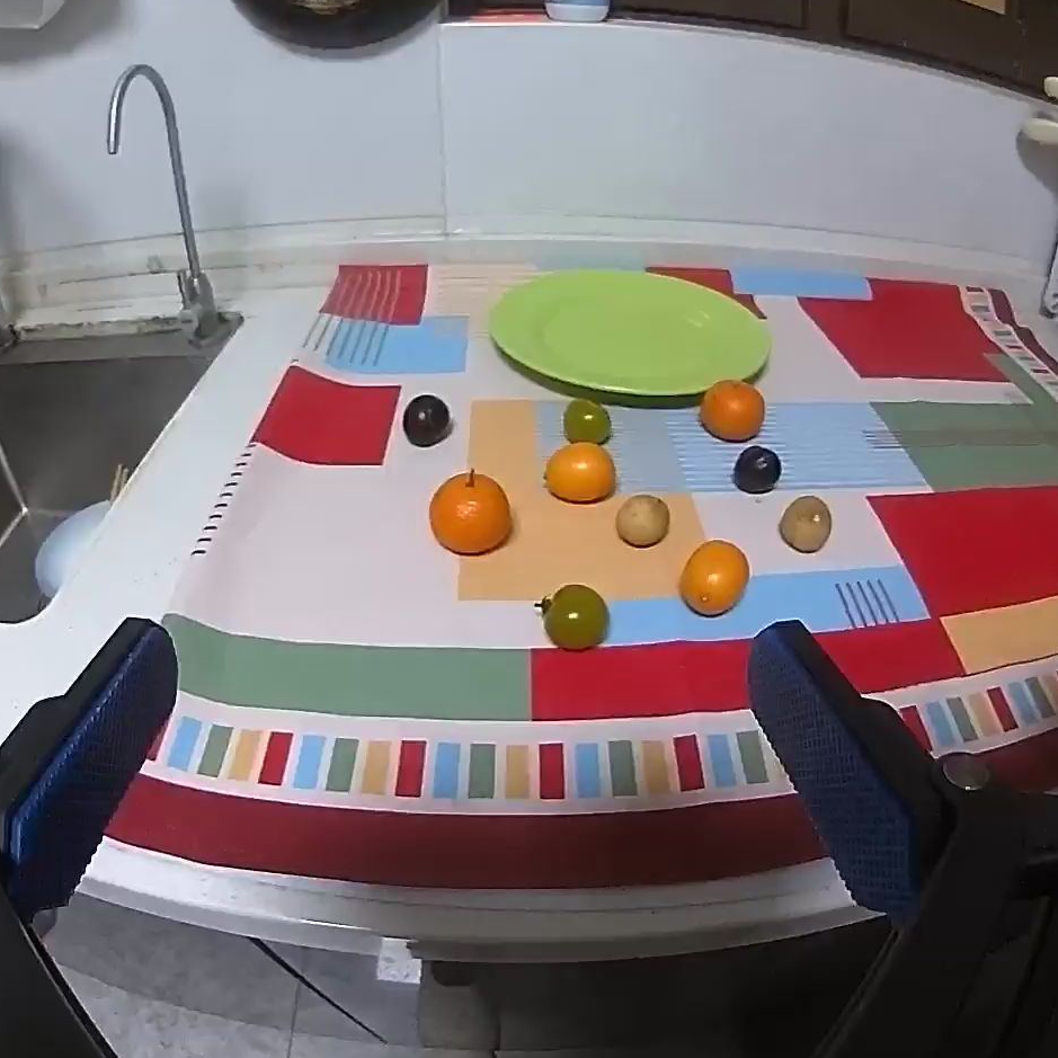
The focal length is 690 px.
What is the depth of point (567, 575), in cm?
32.4
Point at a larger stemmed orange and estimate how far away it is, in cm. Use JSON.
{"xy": [471, 512], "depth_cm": 32.5}
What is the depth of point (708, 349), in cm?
50.1
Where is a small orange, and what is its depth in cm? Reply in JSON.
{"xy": [716, 577], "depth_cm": 28.7}
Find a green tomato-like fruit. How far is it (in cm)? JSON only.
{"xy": [575, 616], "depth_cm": 27.9}
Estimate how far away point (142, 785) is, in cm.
22.6
